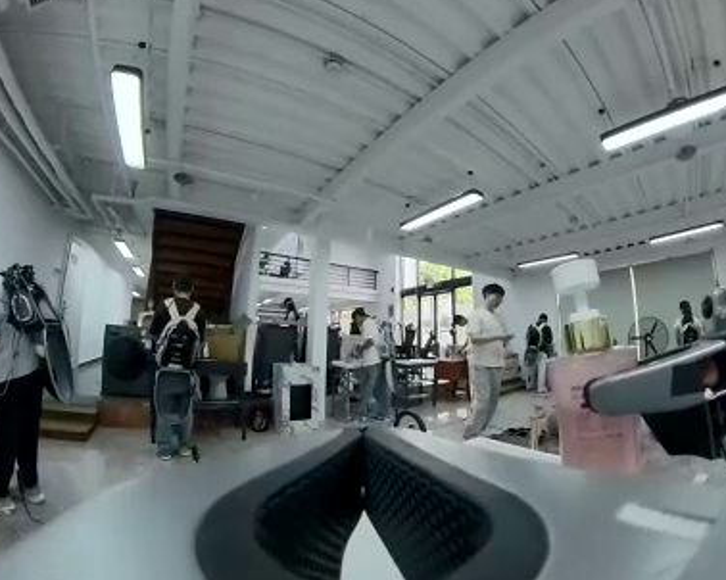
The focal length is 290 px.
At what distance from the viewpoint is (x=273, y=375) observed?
11.466ft

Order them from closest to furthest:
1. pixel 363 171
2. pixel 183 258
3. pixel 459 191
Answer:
pixel 363 171
pixel 459 191
pixel 183 258

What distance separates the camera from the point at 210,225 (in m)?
3.849

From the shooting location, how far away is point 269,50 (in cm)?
146.9

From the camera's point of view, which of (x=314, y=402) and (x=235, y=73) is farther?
(x=314, y=402)

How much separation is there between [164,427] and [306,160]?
9.308 feet

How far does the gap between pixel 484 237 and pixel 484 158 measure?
2.334 metres

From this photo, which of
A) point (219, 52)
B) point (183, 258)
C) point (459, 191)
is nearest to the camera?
point (219, 52)

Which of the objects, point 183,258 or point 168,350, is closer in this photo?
point 168,350

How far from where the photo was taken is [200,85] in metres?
1.679

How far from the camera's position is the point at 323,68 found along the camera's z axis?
1635 millimetres

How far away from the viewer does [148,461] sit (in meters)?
1.907

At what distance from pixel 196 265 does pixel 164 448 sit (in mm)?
2864

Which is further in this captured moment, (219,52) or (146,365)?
(146,365)

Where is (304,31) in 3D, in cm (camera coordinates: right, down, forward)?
(-34.9, -152.5, 134.8)

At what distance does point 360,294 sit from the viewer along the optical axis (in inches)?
207.14

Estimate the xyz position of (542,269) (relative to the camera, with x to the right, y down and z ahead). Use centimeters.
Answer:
(355.1, -40.3, 515.2)

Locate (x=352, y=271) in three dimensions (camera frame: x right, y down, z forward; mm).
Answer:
(-196, -337, 5268)

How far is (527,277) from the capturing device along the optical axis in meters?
5.360

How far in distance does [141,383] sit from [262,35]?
11.854 feet

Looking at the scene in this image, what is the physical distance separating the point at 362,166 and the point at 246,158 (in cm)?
118.1

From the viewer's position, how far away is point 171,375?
6.691ft

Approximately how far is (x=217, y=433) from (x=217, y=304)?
2156 millimetres
